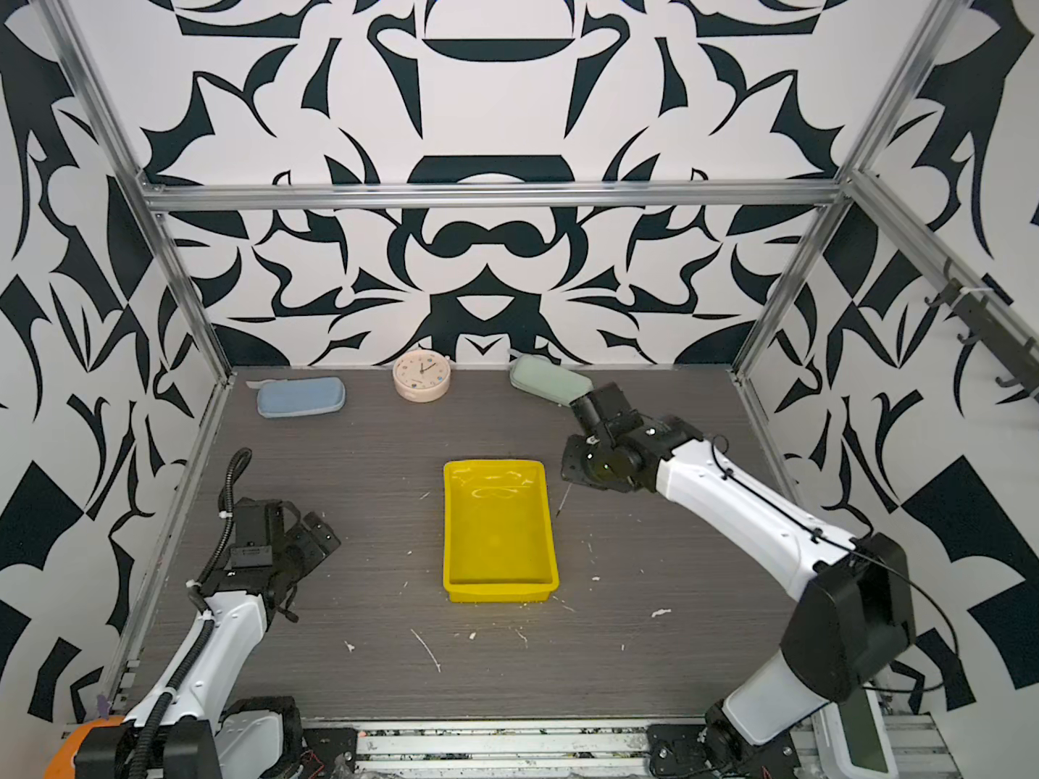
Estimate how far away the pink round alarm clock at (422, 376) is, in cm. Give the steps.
Edges: (393, 376), (451, 376)
Physical size: about 12.5 cm
Size in pixels = 451 - 393 = 58 px
Focal length: about 550 px
Distance = focal length * physical size / size in pixels = 550 * 12.5 / 58 = 118.5 cm
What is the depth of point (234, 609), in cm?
57.0
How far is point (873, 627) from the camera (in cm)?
47.3
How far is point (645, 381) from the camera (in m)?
1.24
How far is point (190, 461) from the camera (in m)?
1.14
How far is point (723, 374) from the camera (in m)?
1.25
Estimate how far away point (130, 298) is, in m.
0.95
